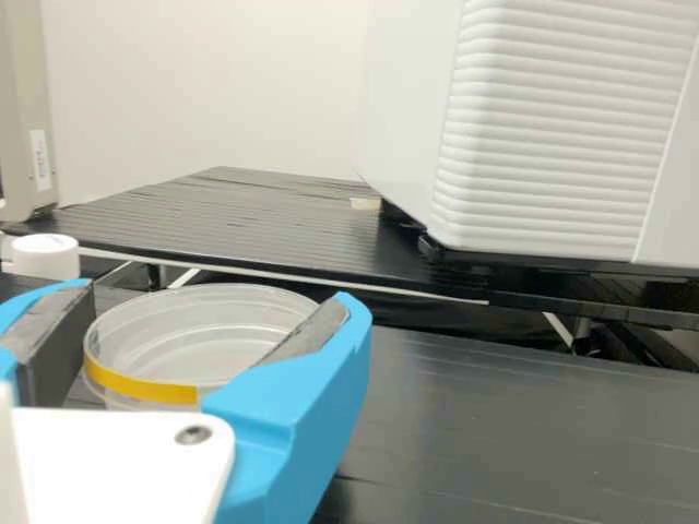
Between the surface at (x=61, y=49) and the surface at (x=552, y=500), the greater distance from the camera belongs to the surface at (x=61, y=49).
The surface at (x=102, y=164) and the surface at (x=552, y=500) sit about 43.2 inches from each other.
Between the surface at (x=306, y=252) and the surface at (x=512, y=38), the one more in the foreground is the surface at (x=512, y=38).
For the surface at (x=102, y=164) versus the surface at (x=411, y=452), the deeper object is the surface at (x=102, y=164).
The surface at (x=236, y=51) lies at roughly 37.6 inches from the camera.
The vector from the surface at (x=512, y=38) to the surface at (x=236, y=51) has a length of 31.5 inches.
